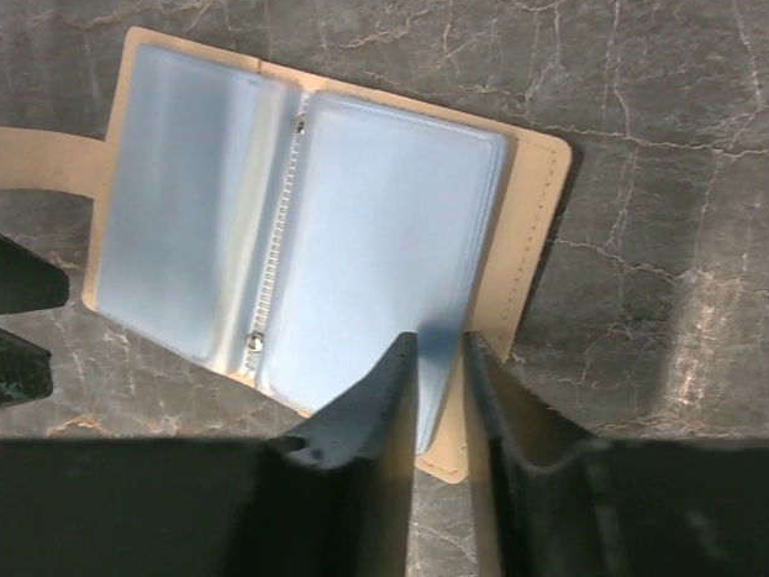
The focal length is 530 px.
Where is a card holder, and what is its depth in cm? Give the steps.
Pixel: (304, 200)
Edge pixels: (252, 379), (325, 91)
Size in the image = √((325 − 252)² + (379 − 91)²) = 297 px
Real size ≈ 9.5 cm
Distance = focal length × real size / size in the image = 530 × 9.5 / 297 = 17.0 cm
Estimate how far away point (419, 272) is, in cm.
15.2
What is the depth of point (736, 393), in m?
0.13
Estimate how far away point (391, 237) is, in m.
0.15
